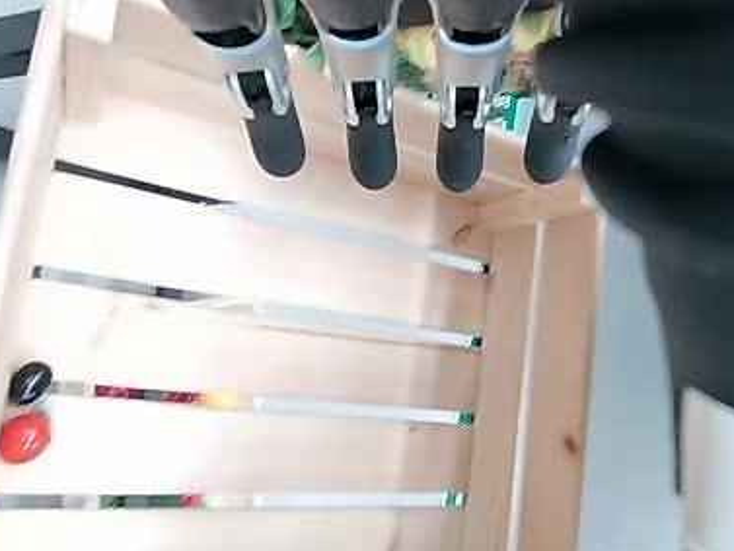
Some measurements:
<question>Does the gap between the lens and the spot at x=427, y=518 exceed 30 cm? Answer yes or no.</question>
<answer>Yes</answer>
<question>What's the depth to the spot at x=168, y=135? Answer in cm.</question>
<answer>It's roughly 43.0 cm from the lens.</answer>
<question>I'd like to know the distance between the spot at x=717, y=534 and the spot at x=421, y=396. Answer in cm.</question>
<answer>42.0 cm</answer>
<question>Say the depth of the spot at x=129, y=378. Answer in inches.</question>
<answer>The spot at x=129, y=378 sits about 15.9 in away.</answer>
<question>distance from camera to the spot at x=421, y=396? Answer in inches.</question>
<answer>It's about 18.9 in away.</answer>
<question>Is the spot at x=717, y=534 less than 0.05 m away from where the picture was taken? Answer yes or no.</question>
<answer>No</answer>
